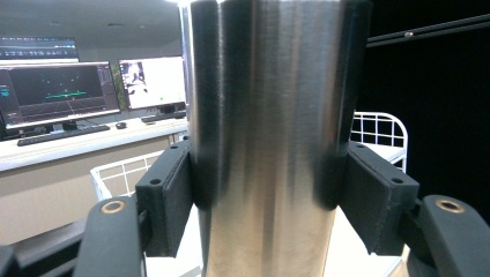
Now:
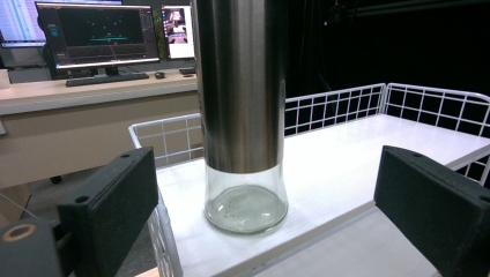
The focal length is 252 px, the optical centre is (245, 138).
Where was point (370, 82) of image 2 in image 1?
hidden
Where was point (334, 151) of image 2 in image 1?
hidden
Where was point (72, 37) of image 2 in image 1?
[25, 96]
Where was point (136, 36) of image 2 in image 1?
[95, 90]
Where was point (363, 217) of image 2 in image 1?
hidden
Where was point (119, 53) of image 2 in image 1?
[77, 108]
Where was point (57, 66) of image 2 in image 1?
[7, 126]
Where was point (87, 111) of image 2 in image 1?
[42, 169]
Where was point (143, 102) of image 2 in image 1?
[105, 153]
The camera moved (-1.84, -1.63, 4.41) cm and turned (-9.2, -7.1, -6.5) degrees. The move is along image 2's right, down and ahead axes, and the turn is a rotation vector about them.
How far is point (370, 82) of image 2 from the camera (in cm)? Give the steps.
Same point in image 1: hidden, so can't triangulate
Estimated depth ≈ 117.9 cm
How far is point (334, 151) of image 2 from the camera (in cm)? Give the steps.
Same point in image 1: hidden, so can't triangulate
Estimated depth ≈ 29.1 cm
